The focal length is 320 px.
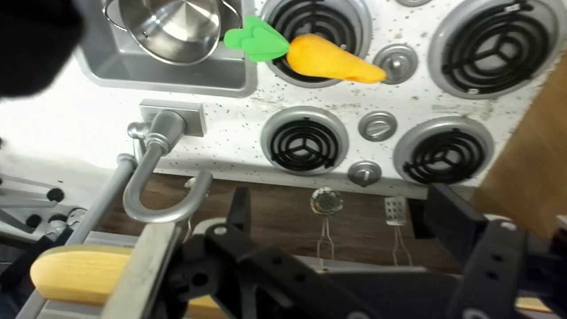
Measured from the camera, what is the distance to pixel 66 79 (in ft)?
1.575

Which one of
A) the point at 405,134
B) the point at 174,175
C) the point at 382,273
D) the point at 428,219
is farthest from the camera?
the point at 174,175

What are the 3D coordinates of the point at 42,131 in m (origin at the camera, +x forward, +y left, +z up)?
(0.567, 0.420, 0.049)

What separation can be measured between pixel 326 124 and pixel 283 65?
0.347ft

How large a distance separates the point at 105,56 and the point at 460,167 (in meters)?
0.541

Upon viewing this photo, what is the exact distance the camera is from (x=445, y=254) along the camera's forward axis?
481 millimetres

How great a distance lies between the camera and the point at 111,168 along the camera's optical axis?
1.982ft

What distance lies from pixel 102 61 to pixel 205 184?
10.15 inches

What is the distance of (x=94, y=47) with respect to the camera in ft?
1.489

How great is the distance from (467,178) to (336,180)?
193 mm

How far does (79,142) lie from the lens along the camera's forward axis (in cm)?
57.2

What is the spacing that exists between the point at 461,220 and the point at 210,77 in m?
0.396

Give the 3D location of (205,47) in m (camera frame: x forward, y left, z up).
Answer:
(0.418, 0.100, 0.145)

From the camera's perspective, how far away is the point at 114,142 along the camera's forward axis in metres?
0.558

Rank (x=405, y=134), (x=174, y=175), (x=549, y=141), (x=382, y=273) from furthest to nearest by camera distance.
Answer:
(x=174, y=175) > (x=405, y=134) > (x=549, y=141) > (x=382, y=273)

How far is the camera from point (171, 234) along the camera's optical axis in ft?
0.356

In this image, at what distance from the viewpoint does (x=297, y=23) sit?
1.198 feet

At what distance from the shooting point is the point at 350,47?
0.374m

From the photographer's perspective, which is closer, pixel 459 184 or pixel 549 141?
pixel 549 141

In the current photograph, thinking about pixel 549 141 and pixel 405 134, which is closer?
pixel 549 141

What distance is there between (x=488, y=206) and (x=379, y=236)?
16.0 centimetres

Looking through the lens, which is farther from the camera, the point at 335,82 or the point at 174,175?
the point at 174,175

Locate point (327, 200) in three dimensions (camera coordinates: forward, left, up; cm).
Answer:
(46.7, -6.3, -5.7)
